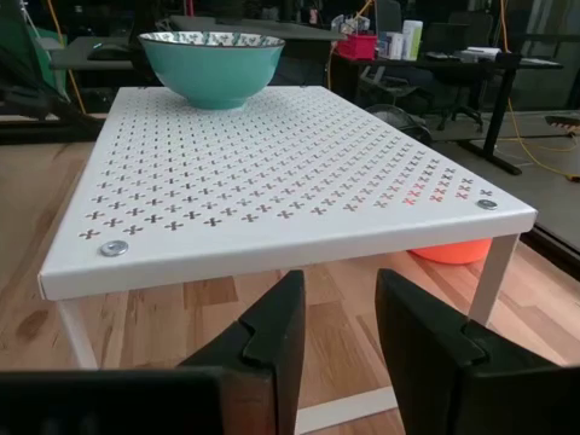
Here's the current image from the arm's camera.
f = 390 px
proximity winner the spot at pixel <372, 363> vs the spot at pixel <400, 88>: spot at pixel <372, 363>
the spot at pixel <475, 140> observed depth (centimetres): 344.4
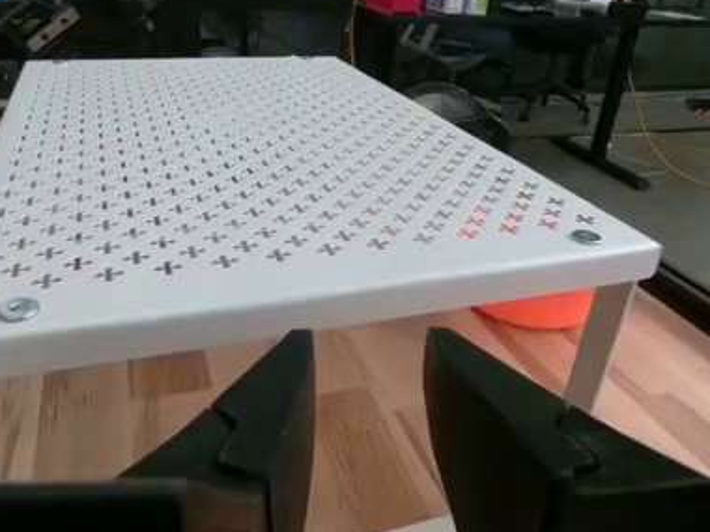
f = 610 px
proximity winner the spot at pixel <494, 251> vs the spot at pixel <410, 21>: spot at pixel <494, 251>
the spot at pixel <460, 404> observed depth (centimetres): 8.5
